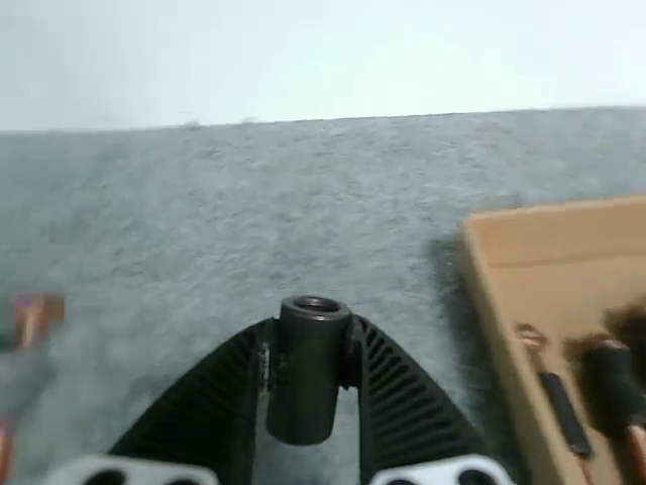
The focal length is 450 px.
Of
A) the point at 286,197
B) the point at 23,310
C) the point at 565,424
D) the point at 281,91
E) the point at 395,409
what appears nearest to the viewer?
the point at 395,409

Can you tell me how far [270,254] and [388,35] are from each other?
0.228 metres

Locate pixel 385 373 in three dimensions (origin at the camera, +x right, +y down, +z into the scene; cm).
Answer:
(1.1, 3.0, 10.6)

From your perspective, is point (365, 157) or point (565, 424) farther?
point (365, 157)

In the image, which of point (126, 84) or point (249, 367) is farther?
point (126, 84)

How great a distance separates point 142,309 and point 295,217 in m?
0.120

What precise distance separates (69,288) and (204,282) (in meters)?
0.092

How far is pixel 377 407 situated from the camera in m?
0.093

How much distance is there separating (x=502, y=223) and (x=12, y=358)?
286 mm

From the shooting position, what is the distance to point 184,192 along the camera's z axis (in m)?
0.380

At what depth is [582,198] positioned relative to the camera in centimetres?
31.0

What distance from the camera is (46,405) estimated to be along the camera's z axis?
0.760ft

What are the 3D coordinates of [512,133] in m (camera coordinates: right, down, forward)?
(0.150, -0.092, 0.388)

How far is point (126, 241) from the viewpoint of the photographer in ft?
1.097

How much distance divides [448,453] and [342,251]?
22.1cm

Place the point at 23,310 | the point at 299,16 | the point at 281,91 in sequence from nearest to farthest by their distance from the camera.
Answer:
the point at 23,310
the point at 299,16
the point at 281,91

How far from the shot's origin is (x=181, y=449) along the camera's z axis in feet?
0.254

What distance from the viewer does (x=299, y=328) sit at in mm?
119

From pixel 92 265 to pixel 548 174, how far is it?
33.3 centimetres

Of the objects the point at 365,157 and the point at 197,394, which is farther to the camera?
the point at 365,157

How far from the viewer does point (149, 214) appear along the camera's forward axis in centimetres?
36.0

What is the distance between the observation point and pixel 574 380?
0.208 metres

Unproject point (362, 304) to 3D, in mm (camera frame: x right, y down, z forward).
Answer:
(16, 35, 260)
